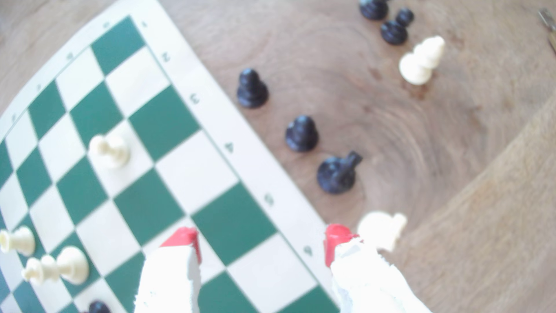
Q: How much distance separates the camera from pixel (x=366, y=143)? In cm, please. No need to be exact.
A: 20 cm.
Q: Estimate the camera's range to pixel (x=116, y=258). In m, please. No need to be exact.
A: 0.18 m.
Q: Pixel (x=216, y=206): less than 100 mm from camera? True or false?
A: False.
